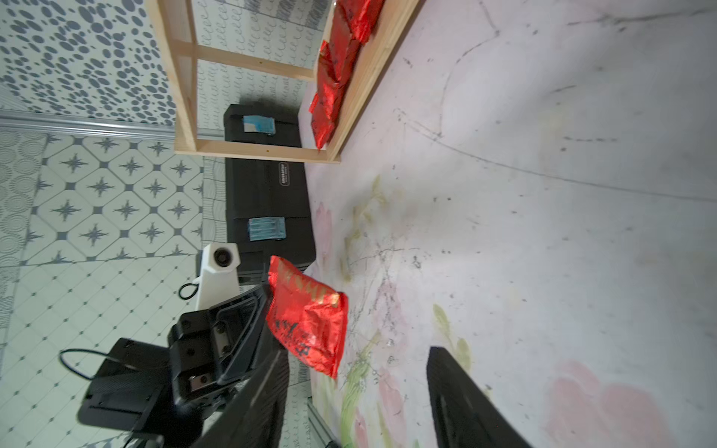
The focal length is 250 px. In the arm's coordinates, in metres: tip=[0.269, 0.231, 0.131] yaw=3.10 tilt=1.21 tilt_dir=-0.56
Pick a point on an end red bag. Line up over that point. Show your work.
End red bag: pixel (307, 316)
Going straight down, the gripper lands at: (548, 317)
Gap right in the picture ≈ -0.083 m
Gap up in the picture ≈ -0.010 m
Picture right, in the arm's axes = (cos(yaw), sin(yaw)) = (cos(3.10), sin(3.10)) = (-0.999, 0.042)
Picture up, in the arm's axes = (-sin(yaw), cos(yaw)) = (-0.042, -0.999)
Move = gap right × picture right + gap up × picture up = -0.083 × (-0.999, 0.042) + (-0.010) × (-0.042, -0.999) = (0.083, 0.007) m
Target = tip + move = (0.269, 0.231) + (0.083, 0.007) = (0.352, 0.238) m
Distance to move = √(0.083² + 0.007²) = 0.083 m
Lined up to begin with (within 0.02 m)? 0.083 ≥ 0.02, so no
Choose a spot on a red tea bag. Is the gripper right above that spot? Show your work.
Red tea bag: pixel (344, 47)
Going straight down, the gripper lands at: (548, 317)
Gap right in the picture ≈ -0.173 m
Gap up in the picture ≈ 0.233 m
Picture right, in the arm's axes = (cos(yaw), sin(yaw)) = (cos(3.10), sin(3.10)) = (-0.999, 0.042)
Picture up, in the arm's axes = (-sin(yaw), cos(yaw)) = (-0.042, -0.999)
Move = gap right × picture right + gap up × picture up = -0.173 × (-0.999, 0.042) + 0.233 × (-0.042, -0.999) = (0.163, -0.240) m
Target = tip + move = (0.269, 0.231) + (0.163, -0.240) = (0.432, -0.009) m
Distance to move = √(0.163² + (-0.240)²) = 0.290 m
Lined up (within 0.02 m)? 0.290 ≥ 0.02, so no
